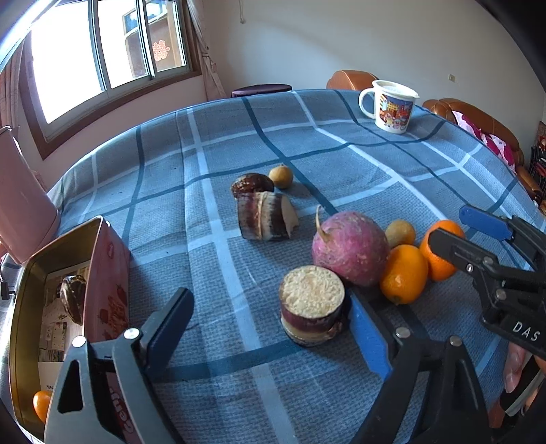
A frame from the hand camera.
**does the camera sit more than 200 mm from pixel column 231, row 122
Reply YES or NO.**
YES

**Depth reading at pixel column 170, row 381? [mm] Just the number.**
97

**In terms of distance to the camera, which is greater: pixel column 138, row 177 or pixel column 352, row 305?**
pixel column 138, row 177

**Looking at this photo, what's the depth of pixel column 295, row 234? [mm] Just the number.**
173

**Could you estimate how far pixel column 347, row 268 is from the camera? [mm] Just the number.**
106

